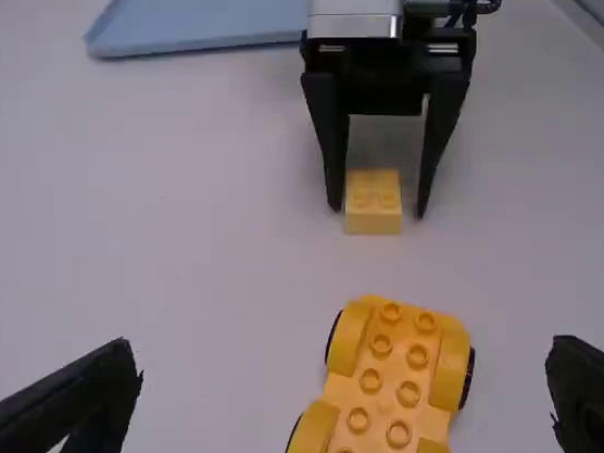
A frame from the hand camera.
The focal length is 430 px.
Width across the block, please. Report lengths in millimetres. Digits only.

32

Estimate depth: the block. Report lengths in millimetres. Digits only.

248

